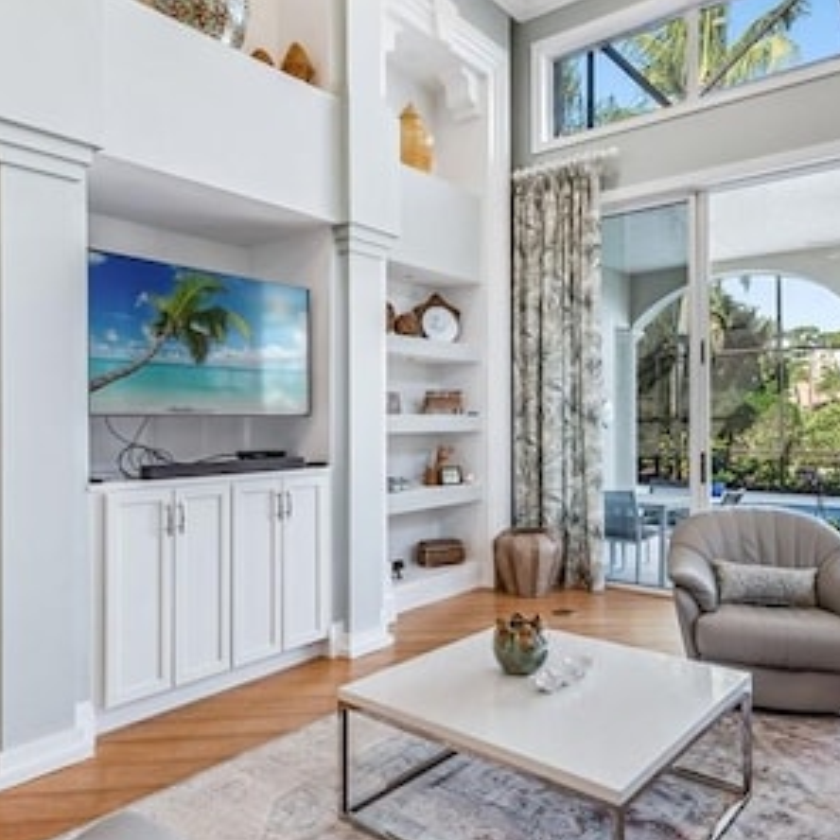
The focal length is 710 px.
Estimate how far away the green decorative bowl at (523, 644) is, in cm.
230.5
